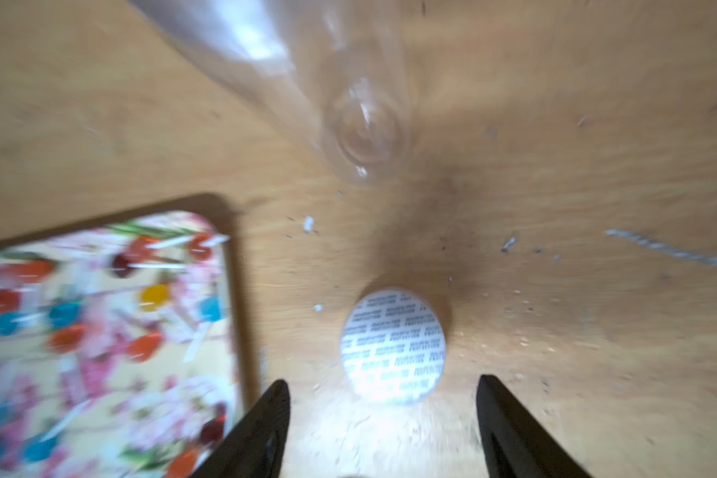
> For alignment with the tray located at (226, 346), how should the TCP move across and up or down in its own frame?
The in-plane displacement from the gripper axis to the tray located at (226, 346) amounts to 0.090 m to the left and 0.037 m down.
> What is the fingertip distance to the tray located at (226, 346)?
The gap from the gripper tips to the tray located at (226, 346) is around 0.110 m.
